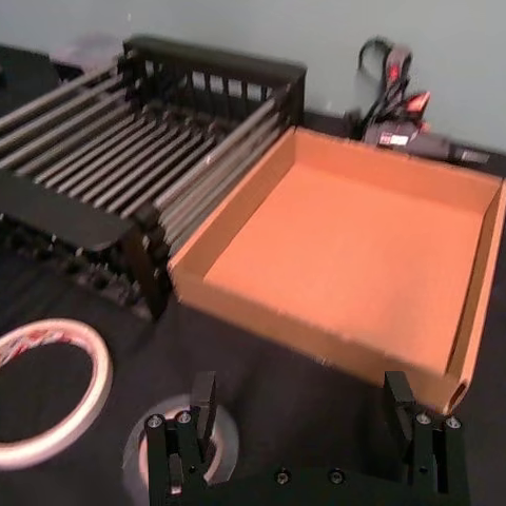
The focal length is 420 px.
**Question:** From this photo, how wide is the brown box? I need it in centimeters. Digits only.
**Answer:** 20.2

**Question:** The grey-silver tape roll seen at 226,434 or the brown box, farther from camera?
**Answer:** brown box

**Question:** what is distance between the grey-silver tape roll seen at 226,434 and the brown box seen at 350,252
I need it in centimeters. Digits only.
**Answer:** 17.4

